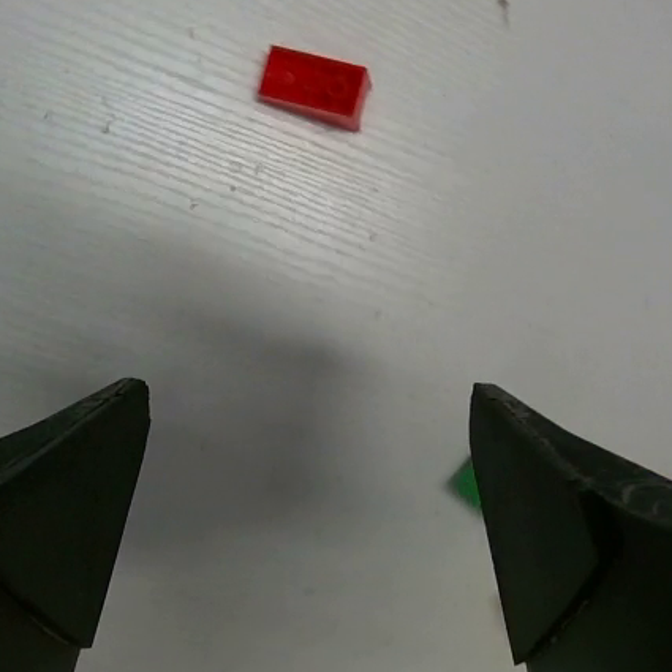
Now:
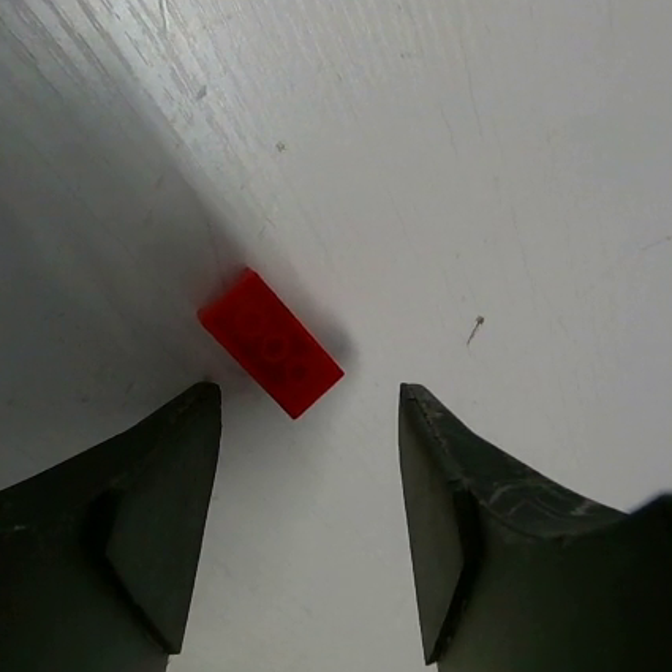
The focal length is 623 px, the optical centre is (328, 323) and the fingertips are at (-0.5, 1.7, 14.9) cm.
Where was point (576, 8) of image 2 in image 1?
out of view
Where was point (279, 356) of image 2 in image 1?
[318, 85]
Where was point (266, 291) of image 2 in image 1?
[285, 52]
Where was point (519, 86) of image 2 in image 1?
out of view
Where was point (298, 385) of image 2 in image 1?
[342, 95]
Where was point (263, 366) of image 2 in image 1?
[308, 97]
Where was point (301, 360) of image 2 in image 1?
[337, 78]
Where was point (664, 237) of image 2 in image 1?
out of view
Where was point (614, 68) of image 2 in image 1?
out of view
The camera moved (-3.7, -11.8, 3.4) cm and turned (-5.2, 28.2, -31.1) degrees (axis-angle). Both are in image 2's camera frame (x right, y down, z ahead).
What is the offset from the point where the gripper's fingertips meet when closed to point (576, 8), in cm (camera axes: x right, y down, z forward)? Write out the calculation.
Same point in image 1: out of view, so can't triangulate
Depth ~ 15.2 cm
Right of the camera = (x - centre x) * depth / focal length = (576 - 328) * 15.2 / 623 = 6.1 cm
Down from the camera = (y - centre y) * depth / focal length = (8 - 323) * 15.2 / 623 = -7.7 cm
Offset = (right, down, depth) - fingertips = (6.1, -7.7, 15.2) - (-0.5, 1.7, 14.9) = (6.6, -9.4, 0.3) cm
Between the fingers? no
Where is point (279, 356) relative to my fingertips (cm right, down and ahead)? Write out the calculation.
Same point in image 1: (318, 85)
Lens distortion: small
Without the rotation = (318, 85) rotated by (5.2, -28.2, 31.1) degrees = (160, -58)
Parallax in y = -58 - 356 = -414 px
Pixels from centre = -58 - 323 = -381 px
Depth = (focal length * move down - pixels from centre * move ahead) / parallax = (623 * (-11.8) - (-381) * 3.4) / (-414) = (-7351.4 - (-1295.4)) / (-414) = -6056 / (-414) = 14.6 cm
Right of the camera = (x - centre x) * depth / focal length = (279 - 328) * 14.6 / 623 = -1.1 cm
Down from the camera = (y - centre y) * depth / focal length = (356 - 323) * 14.6 / 623 = 0.8 cm
Offset = (right, down, depth) - fingertips = (-1.1, 0.8, 14.6) - (-0.5, 1.7, 14.9) = (-0.6, -0.9, -0.3) cm
Between the fingers? yes
